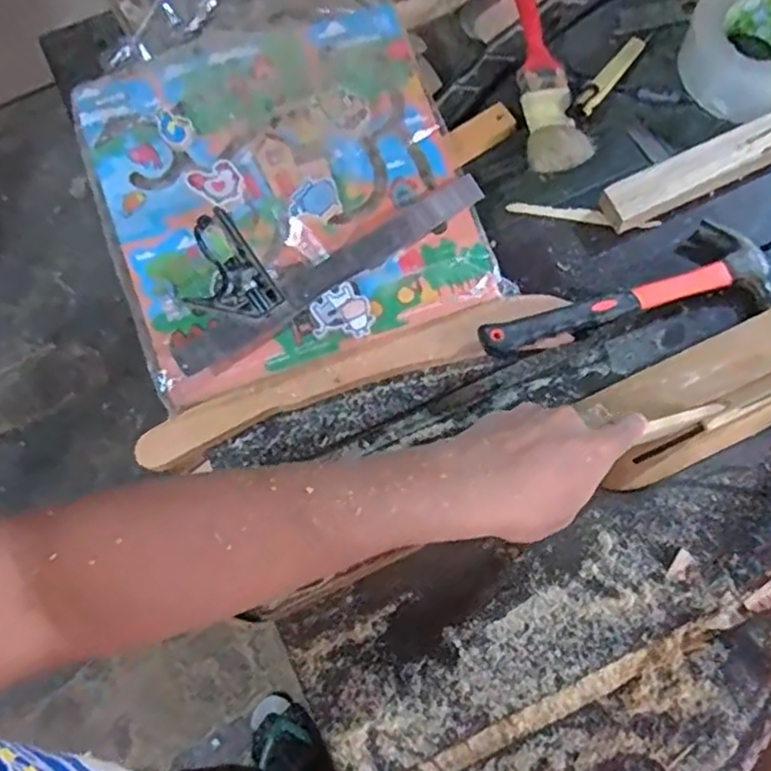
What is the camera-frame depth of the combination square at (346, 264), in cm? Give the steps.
Edge pixels: (173, 353), (475, 181)
True size across the view ≈ 29.7 cm
Size in the image = √((475 − 173)² + (353 − 181)²) = 348 px
Focal length ≈ 670 px
Distance = focal length × true size / size in the image = 670 × 29.7 / 348 = 57.2 cm
